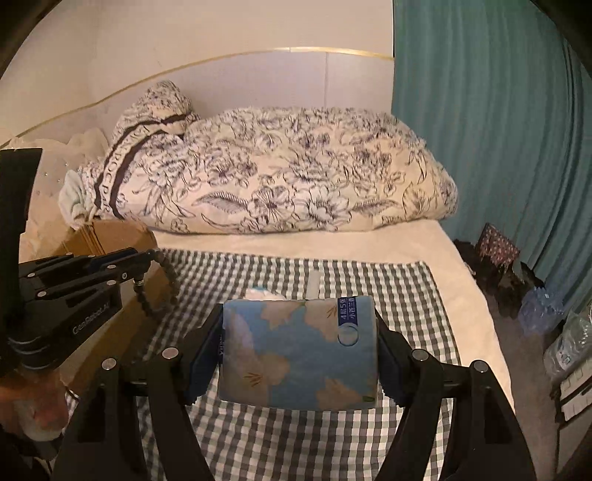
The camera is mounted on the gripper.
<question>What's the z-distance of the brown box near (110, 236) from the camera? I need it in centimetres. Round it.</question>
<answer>34 cm.</answer>
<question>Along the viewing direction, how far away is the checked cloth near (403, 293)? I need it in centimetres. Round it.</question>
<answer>37 cm.</answer>
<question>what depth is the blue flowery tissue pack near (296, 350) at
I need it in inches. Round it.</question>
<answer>4 in.</answer>
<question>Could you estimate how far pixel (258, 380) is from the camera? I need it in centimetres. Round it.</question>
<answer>9 cm.</answer>
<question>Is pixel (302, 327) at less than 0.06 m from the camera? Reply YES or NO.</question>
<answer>NO.</answer>
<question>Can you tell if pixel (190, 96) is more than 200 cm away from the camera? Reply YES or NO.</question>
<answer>NO.</answer>
